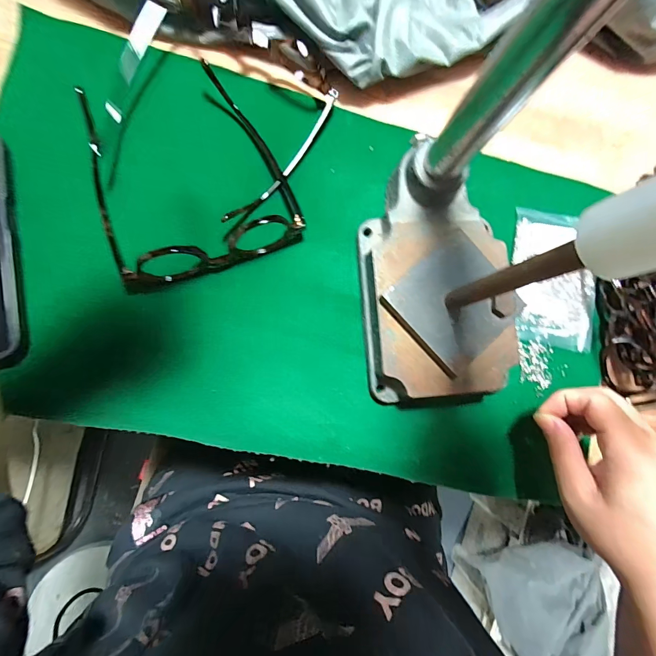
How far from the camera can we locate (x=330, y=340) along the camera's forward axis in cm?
28.2

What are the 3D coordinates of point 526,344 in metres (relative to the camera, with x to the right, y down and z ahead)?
(0.169, 0.014, 0.301)

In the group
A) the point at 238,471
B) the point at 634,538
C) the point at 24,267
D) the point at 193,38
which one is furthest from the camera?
the point at 238,471

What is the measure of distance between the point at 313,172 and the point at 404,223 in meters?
0.088

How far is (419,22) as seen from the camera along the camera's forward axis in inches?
11.56

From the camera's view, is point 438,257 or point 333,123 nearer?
point 438,257

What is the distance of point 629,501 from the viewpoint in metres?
0.203

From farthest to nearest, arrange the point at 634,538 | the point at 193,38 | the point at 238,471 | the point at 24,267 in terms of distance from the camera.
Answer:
the point at 238,471, the point at 193,38, the point at 24,267, the point at 634,538

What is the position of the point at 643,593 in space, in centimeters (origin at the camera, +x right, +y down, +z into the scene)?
(18.2, 15.3, 20.4)

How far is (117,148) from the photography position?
0.895 ft

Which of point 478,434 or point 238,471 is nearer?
point 478,434

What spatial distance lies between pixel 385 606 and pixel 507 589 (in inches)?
28.07

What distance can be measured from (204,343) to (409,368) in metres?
0.156

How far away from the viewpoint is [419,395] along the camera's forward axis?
0.836 feet

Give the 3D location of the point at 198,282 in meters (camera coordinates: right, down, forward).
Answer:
(-0.099, -0.035, 0.269)

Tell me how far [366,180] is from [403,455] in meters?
0.229

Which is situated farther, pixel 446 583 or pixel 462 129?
pixel 446 583

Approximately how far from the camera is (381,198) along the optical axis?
29.9 cm

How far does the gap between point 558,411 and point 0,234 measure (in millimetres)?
406

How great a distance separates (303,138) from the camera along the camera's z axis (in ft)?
0.956

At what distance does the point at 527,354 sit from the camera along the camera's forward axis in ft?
0.986

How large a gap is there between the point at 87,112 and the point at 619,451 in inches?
16.75

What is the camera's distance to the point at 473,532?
97.2cm
